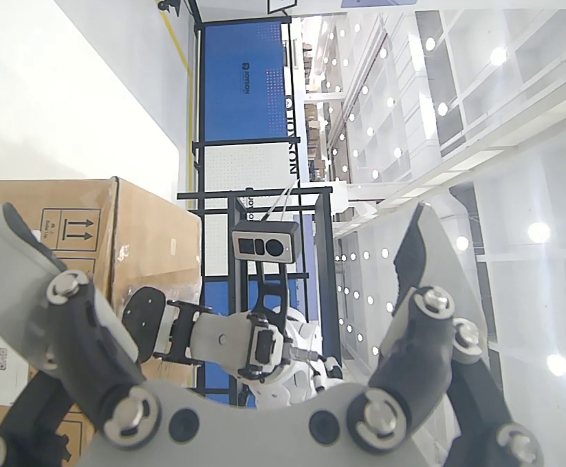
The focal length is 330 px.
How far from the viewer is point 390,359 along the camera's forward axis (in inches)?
2.86

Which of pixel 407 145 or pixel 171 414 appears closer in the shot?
pixel 171 414

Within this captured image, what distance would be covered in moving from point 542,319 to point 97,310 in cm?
553.0

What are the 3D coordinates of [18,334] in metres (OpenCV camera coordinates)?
(-0.062, 0.024, 0.074)

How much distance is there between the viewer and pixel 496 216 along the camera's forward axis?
480.2cm

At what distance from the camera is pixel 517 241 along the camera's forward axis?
4.651m

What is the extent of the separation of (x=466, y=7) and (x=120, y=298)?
15.320 ft

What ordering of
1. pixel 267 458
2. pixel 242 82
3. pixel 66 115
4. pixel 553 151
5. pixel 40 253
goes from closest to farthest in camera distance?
pixel 267 458, pixel 40 253, pixel 66 115, pixel 242 82, pixel 553 151

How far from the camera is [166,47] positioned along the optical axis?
100.34 inches

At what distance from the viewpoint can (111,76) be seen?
521 mm

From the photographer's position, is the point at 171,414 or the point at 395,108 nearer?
the point at 171,414

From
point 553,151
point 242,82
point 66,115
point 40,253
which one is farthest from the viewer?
point 553,151

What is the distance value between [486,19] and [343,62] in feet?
6.795

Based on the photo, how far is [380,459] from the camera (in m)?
0.057

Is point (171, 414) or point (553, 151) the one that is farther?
point (553, 151)

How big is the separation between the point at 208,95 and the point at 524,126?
3.982m

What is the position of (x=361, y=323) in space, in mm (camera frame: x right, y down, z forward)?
(1478, 1695, 6597)

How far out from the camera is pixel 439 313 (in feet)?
0.256

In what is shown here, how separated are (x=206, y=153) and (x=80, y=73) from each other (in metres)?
3.052

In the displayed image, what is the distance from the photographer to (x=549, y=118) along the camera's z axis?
13.720ft

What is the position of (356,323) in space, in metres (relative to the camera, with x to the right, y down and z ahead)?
(1.389, 1.697, 6.603)

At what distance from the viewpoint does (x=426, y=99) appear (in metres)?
4.904

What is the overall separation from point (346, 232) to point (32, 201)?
656.6 centimetres
